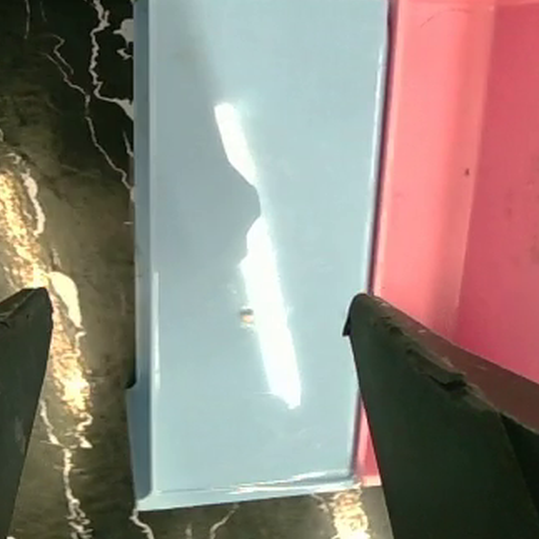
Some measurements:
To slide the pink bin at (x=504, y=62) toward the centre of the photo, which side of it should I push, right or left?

right

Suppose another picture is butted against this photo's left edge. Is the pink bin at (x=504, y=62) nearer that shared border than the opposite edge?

no

